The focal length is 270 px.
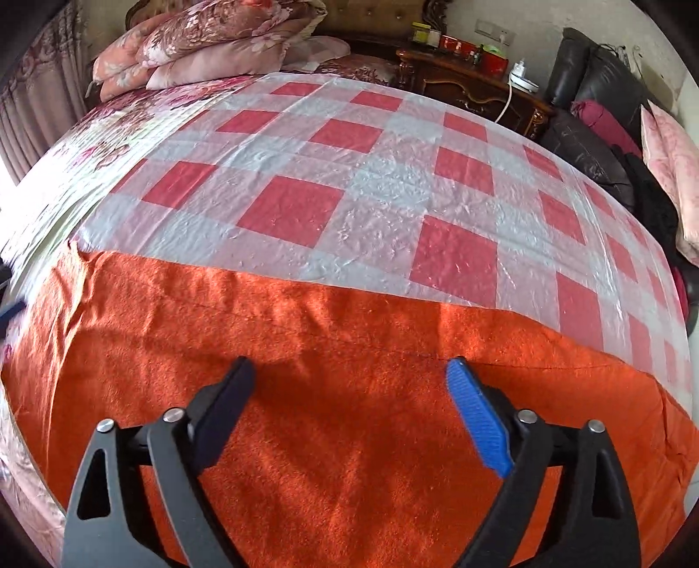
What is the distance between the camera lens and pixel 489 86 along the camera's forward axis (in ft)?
1.984

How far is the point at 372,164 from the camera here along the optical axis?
20.1 centimetres

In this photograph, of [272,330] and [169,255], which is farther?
[169,255]

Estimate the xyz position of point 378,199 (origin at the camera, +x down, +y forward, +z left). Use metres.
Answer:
(-0.063, 0.180, -0.018)

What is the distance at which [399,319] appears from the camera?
0.119 m

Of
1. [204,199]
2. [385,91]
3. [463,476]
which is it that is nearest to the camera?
[463,476]

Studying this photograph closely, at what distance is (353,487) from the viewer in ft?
0.298

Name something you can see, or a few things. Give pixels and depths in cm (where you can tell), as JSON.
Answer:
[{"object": "orange pants", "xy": [349, 393], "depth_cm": 11.0}, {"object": "dark wooden nightstand", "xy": [472, 83], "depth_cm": 61.9}, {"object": "black leather chair", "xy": [588, 154]}, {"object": "red-and-white checked plastic sheet", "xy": [371, 184], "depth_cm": 18.8}]

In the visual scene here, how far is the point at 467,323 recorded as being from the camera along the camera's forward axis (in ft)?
0.379

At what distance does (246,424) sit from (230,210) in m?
0.136

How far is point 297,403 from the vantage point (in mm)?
108

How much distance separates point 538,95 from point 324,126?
0.987 metres

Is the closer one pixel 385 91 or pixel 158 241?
pixel 158 241

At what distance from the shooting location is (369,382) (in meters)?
0.111

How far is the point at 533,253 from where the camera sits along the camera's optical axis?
0.563 feet

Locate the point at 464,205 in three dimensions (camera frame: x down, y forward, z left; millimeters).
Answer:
(-65, 187, -87)

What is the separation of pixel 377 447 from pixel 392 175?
0.184 metres

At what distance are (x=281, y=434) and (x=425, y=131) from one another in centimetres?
29.1
